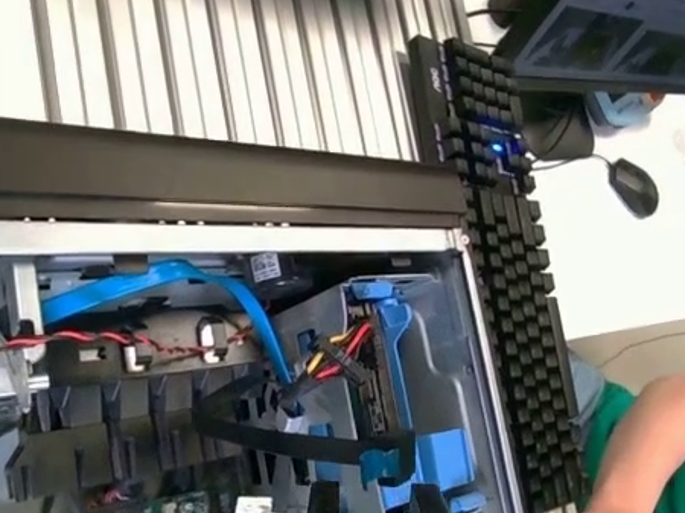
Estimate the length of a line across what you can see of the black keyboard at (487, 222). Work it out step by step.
Real span: about 41.4 cm
Endpoints: (453, 41), (542, 512)
Span in pixels = sqrt((542 - 453)^2 + (512 - 41)^2) = 479 px
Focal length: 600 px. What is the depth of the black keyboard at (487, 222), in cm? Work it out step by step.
Depth = focal length * real span / span in pixels = 600 * 41.4 / 479 = 51.9 cm
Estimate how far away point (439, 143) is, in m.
0.514
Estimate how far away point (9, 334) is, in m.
0.198
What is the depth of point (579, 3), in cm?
57.9
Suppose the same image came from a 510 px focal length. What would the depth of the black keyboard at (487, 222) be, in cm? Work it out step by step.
Depth = focal length * real span / span in pixels = 510 * 41.4 / 479 = 44.1 cm
